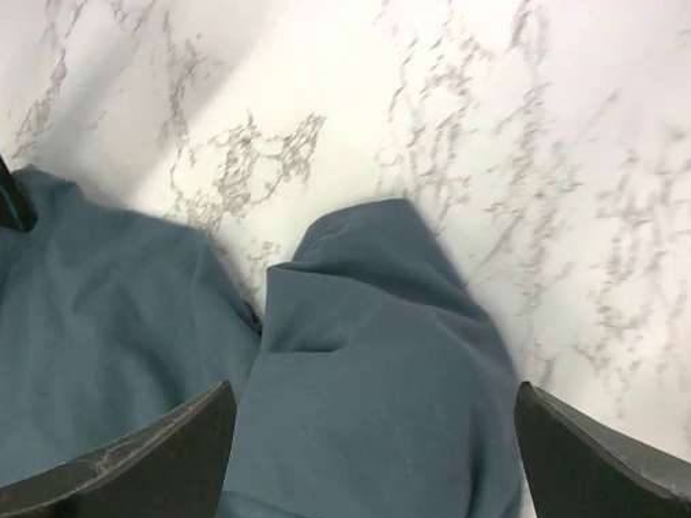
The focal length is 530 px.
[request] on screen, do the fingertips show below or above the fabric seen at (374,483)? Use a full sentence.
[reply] The fingertips appear above the fabric seen at (374,483) in the picture.
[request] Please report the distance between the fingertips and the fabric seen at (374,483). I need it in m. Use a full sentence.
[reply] The distance separating the fabric seen at (374,483) from the fingertips is 0.158 m.
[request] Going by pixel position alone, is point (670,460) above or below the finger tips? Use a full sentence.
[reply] In the photo, point (670,460) is below the finger tips.
